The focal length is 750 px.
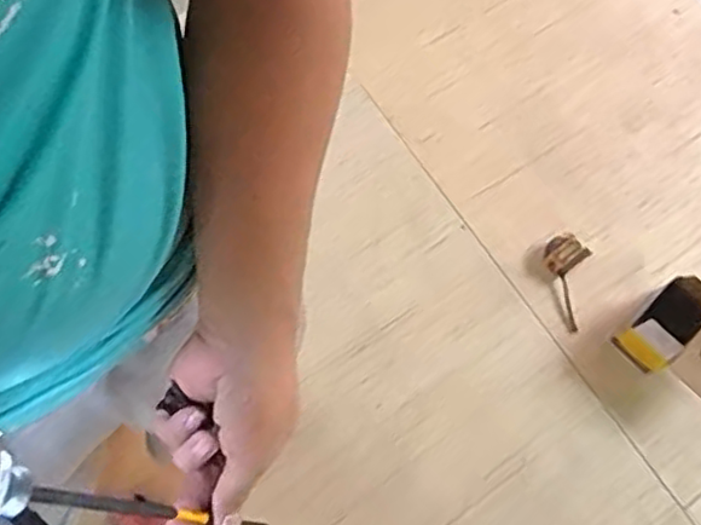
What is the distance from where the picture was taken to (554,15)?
134.5 cm

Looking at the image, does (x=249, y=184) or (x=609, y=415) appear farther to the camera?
(x=609, y=415)

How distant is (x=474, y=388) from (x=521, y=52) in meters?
0.612

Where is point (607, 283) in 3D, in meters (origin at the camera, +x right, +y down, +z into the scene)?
(0.419, 0.034, 1.200)

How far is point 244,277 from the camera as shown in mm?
413

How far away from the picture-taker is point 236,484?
1.411 feet

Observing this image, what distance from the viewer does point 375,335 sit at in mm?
1282

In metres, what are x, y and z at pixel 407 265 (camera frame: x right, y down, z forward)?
(0.099, 0.005, 1.285)

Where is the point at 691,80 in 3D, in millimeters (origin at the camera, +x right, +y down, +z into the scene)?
(608, -324, 1287)

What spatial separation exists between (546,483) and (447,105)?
65.6 cm

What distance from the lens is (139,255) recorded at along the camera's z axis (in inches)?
14.37

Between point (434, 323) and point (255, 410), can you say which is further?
point (434, 323)

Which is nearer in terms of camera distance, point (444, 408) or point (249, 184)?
point (249, 184)

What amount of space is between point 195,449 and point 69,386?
7.7 cm

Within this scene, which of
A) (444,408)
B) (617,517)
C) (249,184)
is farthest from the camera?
(444,408)

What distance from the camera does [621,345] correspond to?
1170 mm

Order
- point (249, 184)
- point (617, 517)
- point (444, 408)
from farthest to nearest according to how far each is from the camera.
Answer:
point (444, 408) → point (617, 517) → point (249, 184)

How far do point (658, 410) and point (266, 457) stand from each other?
0.896 metres

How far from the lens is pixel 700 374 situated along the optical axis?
107.0 centimetres

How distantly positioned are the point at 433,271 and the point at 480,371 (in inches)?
7.32

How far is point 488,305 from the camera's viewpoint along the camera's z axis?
1238 mm

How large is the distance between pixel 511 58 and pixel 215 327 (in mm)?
1066

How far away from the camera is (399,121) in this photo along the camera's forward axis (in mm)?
1303
